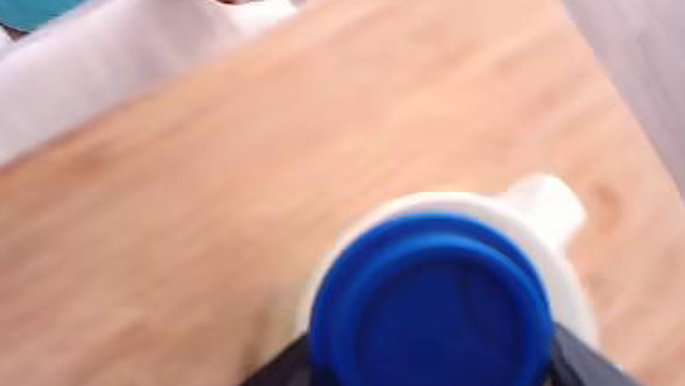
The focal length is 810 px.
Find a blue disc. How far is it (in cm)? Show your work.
Location: (431, 325)
Endpoints: (309, 341), (551, 341)
Size in the image = 551 - 309 = 242 px
Actual size ≈ 3.5 cm
Distance from the camera = focal length × actual size / size in the image = 810 × 3.5 / 242 = 11.7 cm
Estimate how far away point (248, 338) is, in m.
0.267
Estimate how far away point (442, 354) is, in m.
0.117
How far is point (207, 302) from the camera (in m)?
0.265
